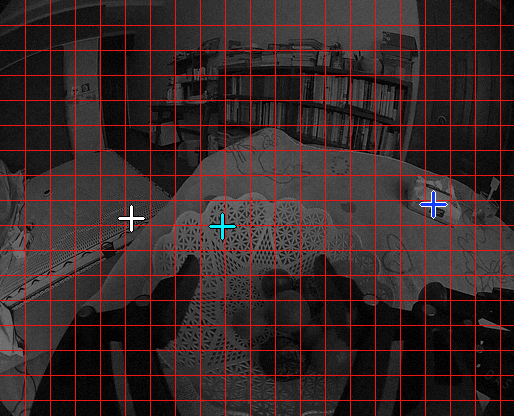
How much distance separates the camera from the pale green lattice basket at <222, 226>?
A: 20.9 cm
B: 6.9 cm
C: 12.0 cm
A

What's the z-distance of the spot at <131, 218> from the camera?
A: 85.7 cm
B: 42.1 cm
A

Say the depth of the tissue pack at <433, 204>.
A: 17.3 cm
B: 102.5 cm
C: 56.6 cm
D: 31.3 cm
D

